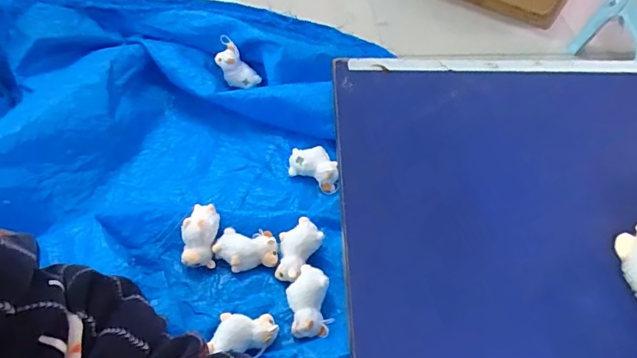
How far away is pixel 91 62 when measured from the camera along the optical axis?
997 millimetres

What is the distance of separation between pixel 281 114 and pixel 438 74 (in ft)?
2.128

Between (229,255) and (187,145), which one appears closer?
(229,255)

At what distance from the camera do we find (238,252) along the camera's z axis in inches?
34.81

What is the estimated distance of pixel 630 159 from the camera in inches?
16.87

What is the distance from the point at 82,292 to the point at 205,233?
0.607m

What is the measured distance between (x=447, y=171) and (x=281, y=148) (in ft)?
2.356

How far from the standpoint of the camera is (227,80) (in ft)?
3.884

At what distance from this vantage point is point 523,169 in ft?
1.385

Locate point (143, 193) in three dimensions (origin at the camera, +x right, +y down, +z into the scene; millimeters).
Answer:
(-381, 32, 1002)

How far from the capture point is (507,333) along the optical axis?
343mm

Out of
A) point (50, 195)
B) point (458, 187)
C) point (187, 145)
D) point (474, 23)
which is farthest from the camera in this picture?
point (474, 23)

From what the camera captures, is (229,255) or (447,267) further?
(229,255)

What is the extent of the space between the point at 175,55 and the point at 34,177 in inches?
17.49

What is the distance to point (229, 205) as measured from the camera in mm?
1007

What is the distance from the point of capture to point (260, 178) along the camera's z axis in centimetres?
105.9

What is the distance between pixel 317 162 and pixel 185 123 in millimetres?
340

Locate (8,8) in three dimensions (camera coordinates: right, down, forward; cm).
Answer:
(-66.0, -36.1, 96.7)

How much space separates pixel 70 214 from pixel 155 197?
0.556 feet

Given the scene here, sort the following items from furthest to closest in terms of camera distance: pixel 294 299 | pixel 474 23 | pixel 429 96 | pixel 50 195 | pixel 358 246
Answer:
1. pixel 474 23
2. pixel 50 195
3. pixel 294 299
4. pixel 429 96
5. pixel 358 246

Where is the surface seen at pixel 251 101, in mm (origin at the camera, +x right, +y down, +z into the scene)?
(-159, -181, 1090)

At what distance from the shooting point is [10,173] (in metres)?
0.861

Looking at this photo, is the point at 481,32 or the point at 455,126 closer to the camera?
the point at 455,126
